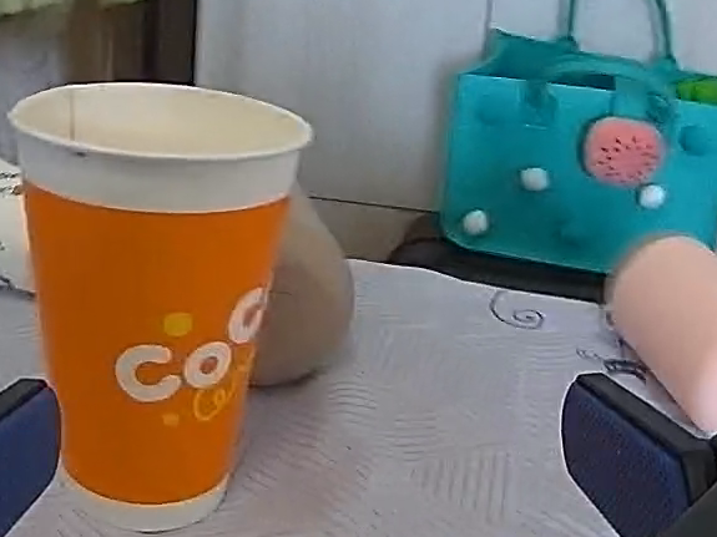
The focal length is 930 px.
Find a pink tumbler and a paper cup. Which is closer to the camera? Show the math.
Pink tumbler: pixel (695, 323), depth ≈ 37.9 cm
Paper cup: pixel (155, 187), depth ≈ 24.7 cm
Depths: 24.7 < 37.9
Closer: paper cup
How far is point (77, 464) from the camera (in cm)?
29.3
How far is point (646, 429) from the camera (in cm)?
11.0
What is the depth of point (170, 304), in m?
0.263
